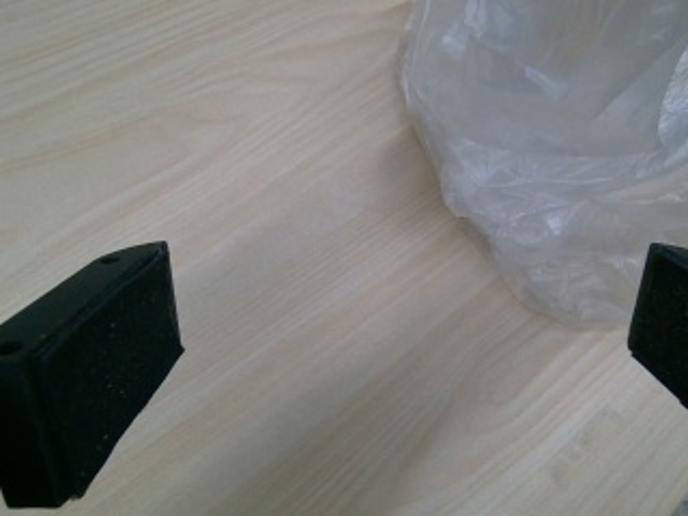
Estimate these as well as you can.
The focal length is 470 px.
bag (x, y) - 605,151
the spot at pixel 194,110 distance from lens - 216 mm
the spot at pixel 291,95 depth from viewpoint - 223 mm
